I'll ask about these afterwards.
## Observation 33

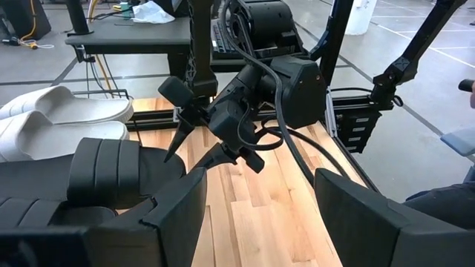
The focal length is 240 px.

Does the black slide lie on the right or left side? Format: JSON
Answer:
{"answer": "left"}
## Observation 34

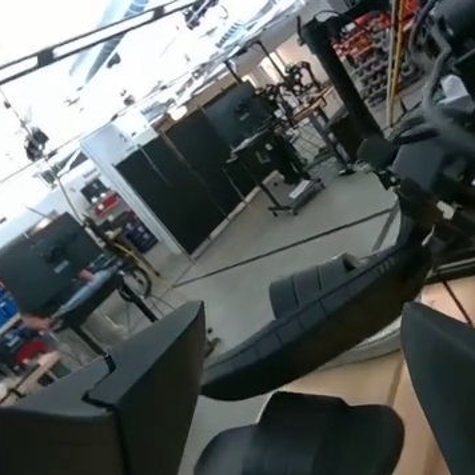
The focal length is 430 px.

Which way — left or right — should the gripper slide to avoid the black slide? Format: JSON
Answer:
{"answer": "left"}
